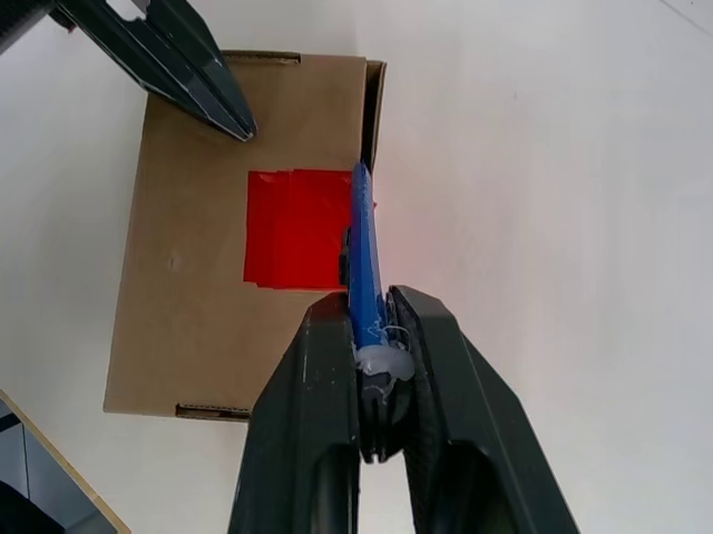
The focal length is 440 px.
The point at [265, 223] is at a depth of 0.149 metres.
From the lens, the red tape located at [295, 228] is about 0.149 metres away.
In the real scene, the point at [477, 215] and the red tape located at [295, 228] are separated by 0.122 metres, point to point.
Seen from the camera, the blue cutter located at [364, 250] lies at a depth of 0.096 metres.
